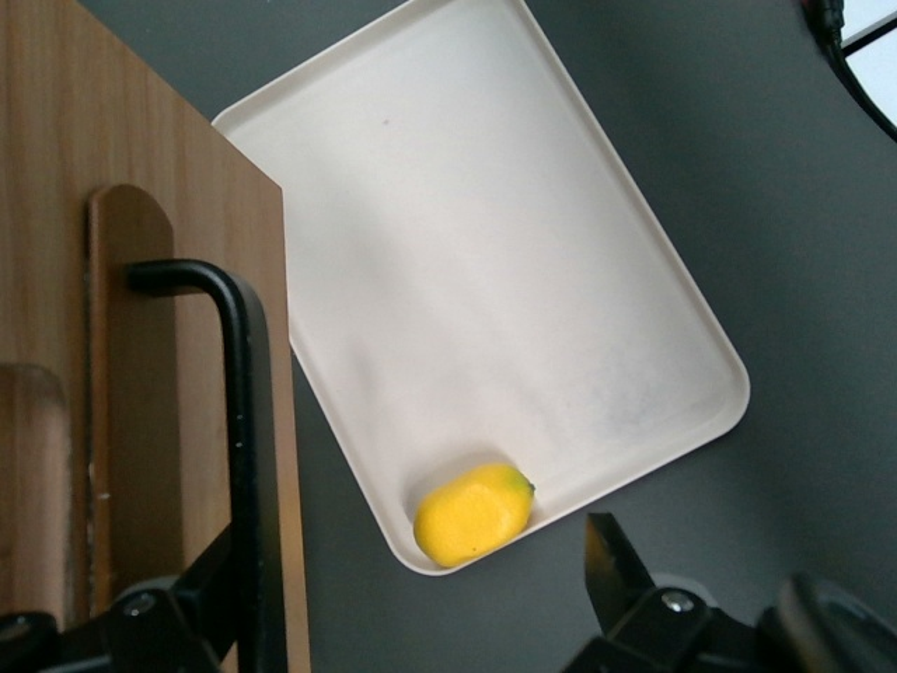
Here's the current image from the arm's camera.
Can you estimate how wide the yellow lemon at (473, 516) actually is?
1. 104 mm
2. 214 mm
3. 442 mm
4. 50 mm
4
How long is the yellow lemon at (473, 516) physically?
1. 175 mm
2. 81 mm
2
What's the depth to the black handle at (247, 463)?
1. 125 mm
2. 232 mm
1
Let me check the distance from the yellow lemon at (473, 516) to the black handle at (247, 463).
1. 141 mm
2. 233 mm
2
